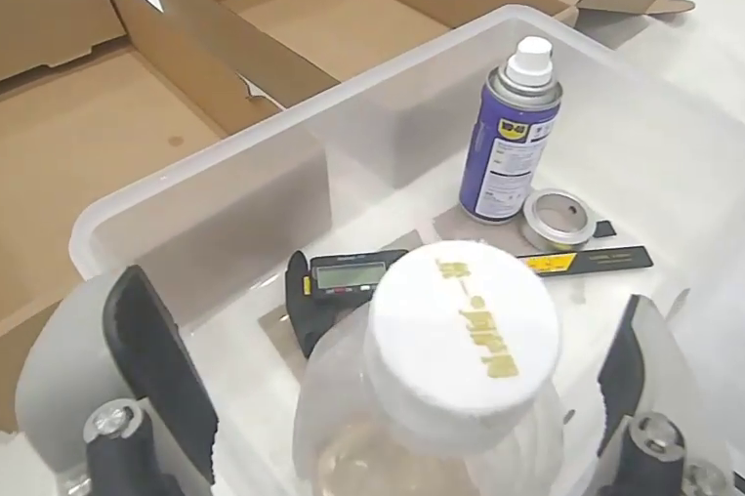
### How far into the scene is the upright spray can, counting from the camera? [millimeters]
About 261 mm from the camera.

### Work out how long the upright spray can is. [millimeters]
It's about 116 mm long.

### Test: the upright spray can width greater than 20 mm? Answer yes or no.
Yes.

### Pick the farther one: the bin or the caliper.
The caliper is more distant.

